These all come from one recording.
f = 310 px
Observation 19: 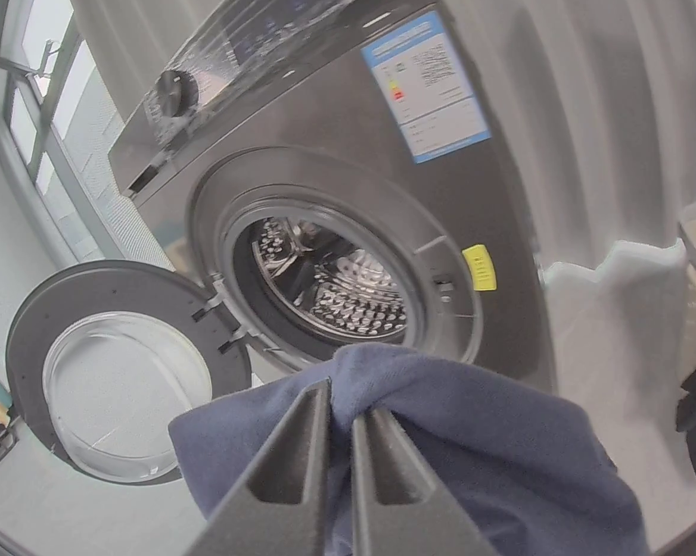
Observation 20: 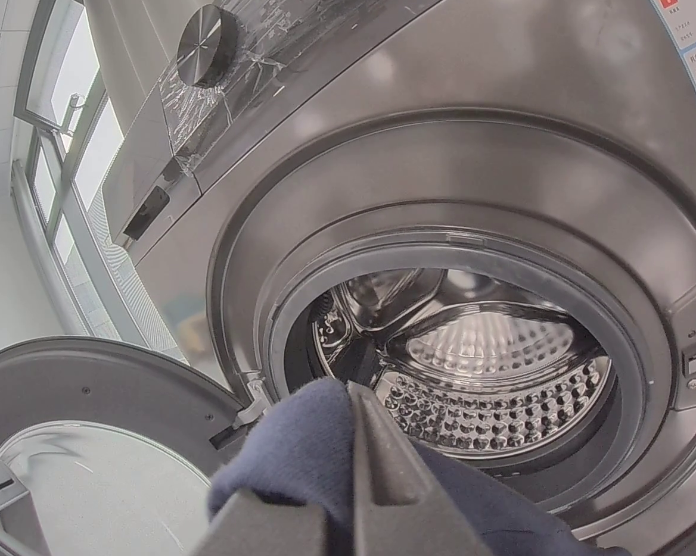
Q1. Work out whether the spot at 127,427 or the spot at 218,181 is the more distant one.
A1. spot at 127,427

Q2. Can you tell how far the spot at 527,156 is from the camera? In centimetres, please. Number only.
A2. 13.9

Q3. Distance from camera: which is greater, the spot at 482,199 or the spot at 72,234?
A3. spot at 72,234

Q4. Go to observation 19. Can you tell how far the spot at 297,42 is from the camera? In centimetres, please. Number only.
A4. 22.2

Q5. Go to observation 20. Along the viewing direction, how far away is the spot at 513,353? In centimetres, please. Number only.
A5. 51.7

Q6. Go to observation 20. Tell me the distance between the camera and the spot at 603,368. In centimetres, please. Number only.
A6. 39.0

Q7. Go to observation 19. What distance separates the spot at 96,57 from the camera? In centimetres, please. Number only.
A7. 89.3

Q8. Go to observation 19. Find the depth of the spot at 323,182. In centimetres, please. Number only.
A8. 32.4

